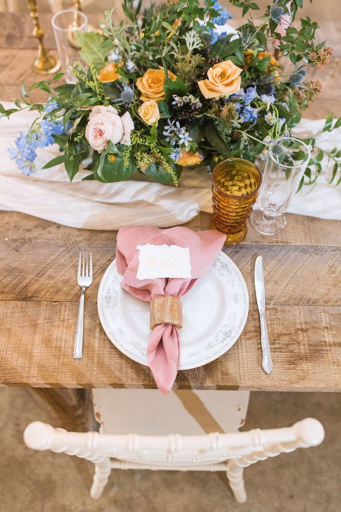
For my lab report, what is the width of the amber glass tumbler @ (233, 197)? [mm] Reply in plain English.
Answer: Just about 74 millimetres.
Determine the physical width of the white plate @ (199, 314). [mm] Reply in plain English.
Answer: I'd put it at 246 millimetres.
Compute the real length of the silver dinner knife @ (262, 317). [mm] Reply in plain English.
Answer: Somewhere around 198 millimetres.
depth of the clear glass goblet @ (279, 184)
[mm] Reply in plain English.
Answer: 1181 millimetres, roughly.
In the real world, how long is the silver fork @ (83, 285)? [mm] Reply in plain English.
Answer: About 183 millimetres.
